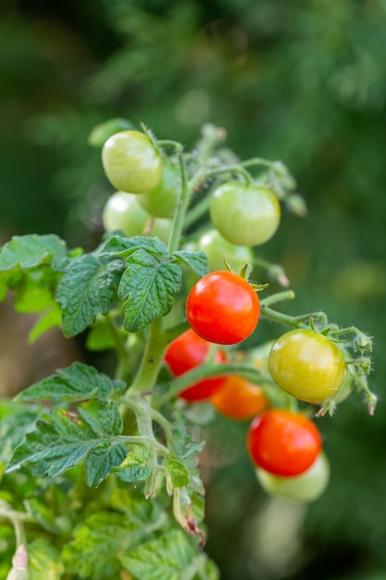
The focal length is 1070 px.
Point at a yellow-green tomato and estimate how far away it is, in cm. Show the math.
Location: (306, 365)
Endpoints: (274, 343), (340, 386)
Size in pixels = sqrt((340 - 274)^2 + (386 - 343)^2) = 79 px
True size ≈ 2.3 cm
Depth = focal length * true size / size in pixels = 1070 * 2.3 / 79 = 31.2 cm
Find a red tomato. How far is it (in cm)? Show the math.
Location: (283, 442)
Endpoints: (248, 434), (320, 451)
Size in pixels = sqrt((320 - 248)^2 + (451 - 434)^2) = 74 px
True size ≈ 2.8 cm
Depth = focal length * true size / size in pixels = 1070 * 2.8 / 74 = 40.5 cm
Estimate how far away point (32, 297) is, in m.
0.389
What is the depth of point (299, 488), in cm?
42.4
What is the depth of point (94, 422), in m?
0.323
